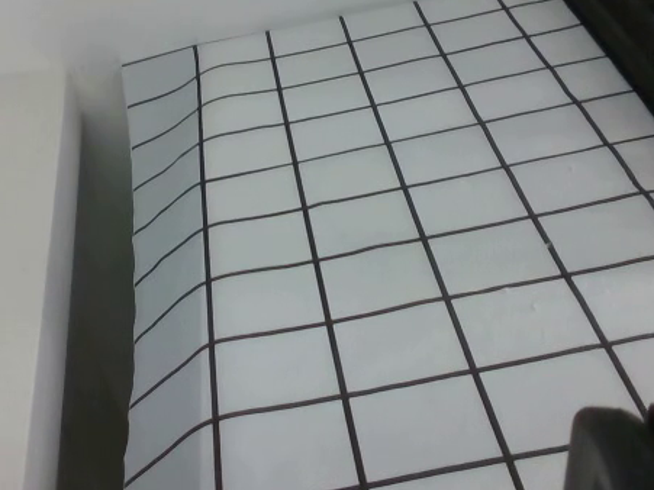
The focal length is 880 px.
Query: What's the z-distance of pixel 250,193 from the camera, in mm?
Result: Estimated at 441 millimetres.
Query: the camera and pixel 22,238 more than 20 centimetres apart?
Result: Yep.
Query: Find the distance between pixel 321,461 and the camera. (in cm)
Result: I'd say 31.2 centimetres.
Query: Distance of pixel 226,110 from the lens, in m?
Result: I'd estimate 0.507 metres.
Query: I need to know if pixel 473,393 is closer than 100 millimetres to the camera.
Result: Nope.
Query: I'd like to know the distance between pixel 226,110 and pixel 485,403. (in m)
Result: It comes to 0.256 metres.
